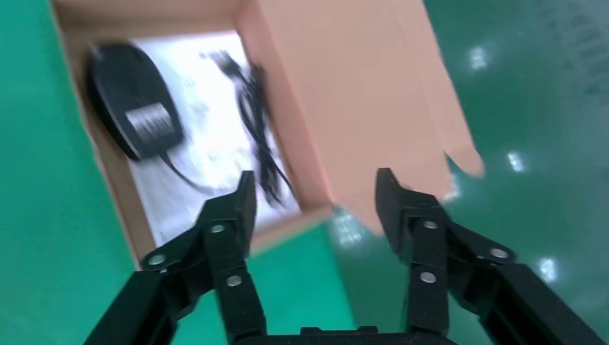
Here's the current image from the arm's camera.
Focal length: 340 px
> what's the real distance point (90, 15) to point (148, 205)
[1] 60 cm
[2] 31 cm
[3] 17 cm
3
> From the viewpoint of this shot, is point (90, 15) under 10 cm away?
[1] No
[2] Yes
1
> hey which is further back, point (82, 240) or point (319, 31)
[1] point (82, 240)
[2] point (319, 31)
2
> Is point (148, 205) farther from the camera than point (383, 258), or is it the other way around?
[1] point (148, 205)
[2] point (383, 258)
2
> I'd like the distance from the camera to point (164, 217).
[1] 44 cm
[2] 14 cm
[3] 21 cm
[4] 30 cm
4
> Is point (168, 159) in excess of 20 cm from the lens?
[1] No
[2] Yes
2
> What's the length of the vector from point (383, 258) to point (82, 240)?
[1] 73 cm
[2] 21 cm
[3] 48 cm
[4] 32 cm
4
